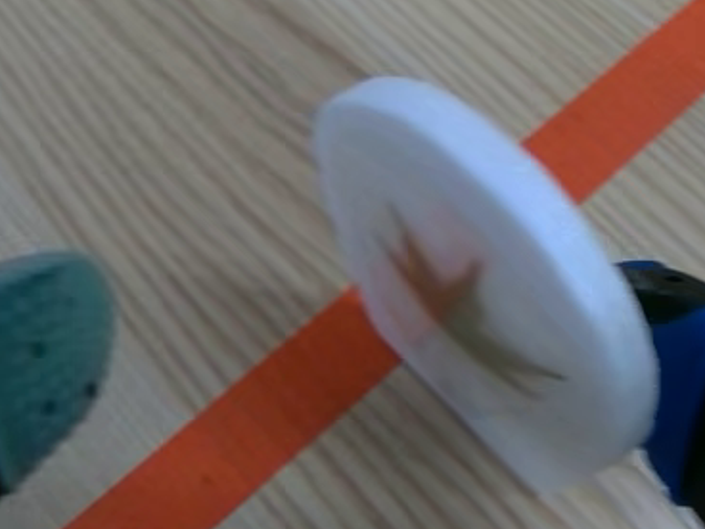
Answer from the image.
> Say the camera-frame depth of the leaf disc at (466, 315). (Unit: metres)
~0.102 metres
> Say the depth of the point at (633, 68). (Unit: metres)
~0.172 metres
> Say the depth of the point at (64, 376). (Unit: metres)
~0.116 metres
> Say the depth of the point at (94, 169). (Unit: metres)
~0.180 metres
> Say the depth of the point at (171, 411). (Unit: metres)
~0.159 metres
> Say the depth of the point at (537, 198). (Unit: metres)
~0.074 metres
